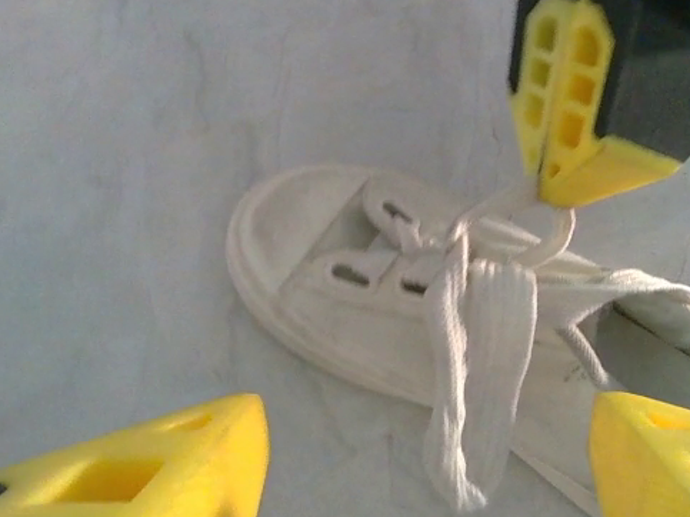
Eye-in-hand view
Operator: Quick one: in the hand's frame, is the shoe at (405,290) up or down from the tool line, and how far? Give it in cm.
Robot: 5.1 cm down
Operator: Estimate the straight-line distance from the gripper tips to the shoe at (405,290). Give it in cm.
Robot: approx. 12.8 cm
